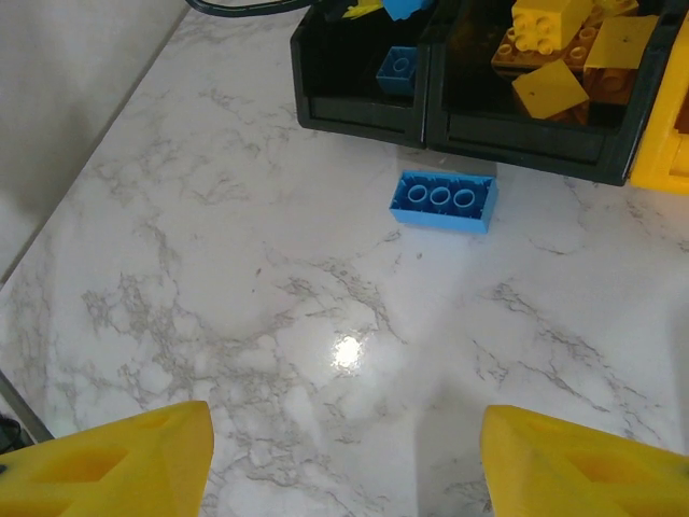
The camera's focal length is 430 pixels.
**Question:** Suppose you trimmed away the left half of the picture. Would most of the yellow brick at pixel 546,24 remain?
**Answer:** yes

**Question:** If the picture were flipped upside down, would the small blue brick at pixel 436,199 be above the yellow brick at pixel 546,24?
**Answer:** yes

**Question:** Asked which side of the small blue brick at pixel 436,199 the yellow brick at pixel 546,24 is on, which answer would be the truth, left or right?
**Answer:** right

